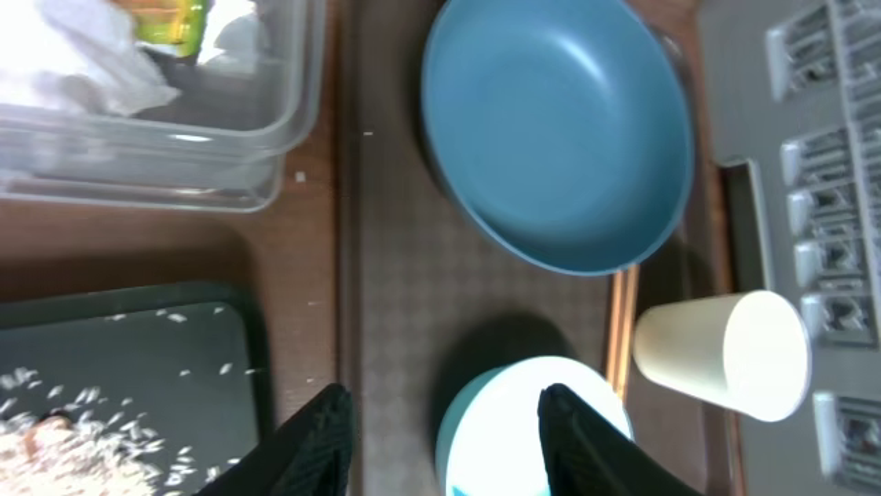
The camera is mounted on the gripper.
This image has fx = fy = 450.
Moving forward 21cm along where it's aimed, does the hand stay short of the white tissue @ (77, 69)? no
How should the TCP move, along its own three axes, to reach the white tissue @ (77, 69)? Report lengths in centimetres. 15.2 left, 5.8 up, 12.7 forward
